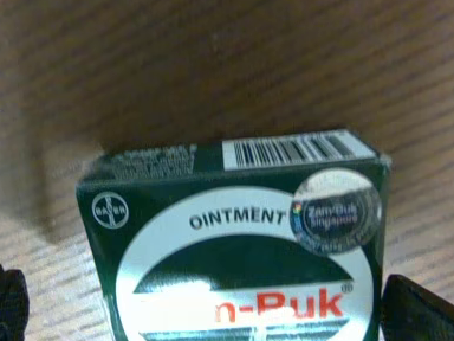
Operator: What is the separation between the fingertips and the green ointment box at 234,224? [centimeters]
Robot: 3.0 centimeters in a straight line.
